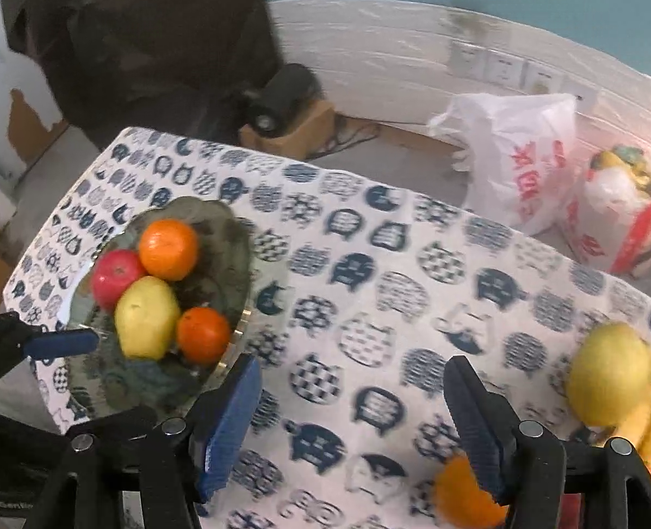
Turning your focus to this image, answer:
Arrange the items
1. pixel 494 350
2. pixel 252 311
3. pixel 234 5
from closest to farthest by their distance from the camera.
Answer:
pixel 494 350, pixel 252 311, pixel 234 5

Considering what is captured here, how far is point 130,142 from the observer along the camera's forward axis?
508 millimetres

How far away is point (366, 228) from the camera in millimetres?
302

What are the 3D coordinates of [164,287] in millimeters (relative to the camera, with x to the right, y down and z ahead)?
(-150, 20, 287)

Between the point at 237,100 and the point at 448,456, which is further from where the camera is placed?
the point at 237,100

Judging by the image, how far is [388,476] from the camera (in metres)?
0.20

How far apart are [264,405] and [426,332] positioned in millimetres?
138

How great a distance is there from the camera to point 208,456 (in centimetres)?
6.9

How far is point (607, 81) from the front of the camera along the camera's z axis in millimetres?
415

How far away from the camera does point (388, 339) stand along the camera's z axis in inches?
9.75

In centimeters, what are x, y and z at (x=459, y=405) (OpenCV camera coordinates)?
(4.3, 4.5, 9.5)

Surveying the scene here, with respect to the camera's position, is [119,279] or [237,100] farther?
[237,100]

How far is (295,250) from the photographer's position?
32.5cm

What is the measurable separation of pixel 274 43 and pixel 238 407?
101.4 centimetres

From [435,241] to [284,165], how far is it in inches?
7.51

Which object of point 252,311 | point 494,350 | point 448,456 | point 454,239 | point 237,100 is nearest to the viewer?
point 448,456

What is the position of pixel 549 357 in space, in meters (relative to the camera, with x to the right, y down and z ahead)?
(0.182, 0.075, 0.222)

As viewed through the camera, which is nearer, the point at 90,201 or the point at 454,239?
the point at 454,239

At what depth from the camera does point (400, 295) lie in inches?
10.24

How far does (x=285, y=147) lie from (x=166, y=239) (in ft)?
2.01

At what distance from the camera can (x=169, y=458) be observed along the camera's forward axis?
6.3cm

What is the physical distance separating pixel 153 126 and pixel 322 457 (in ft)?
2.53

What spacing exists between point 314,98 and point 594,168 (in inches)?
29.93
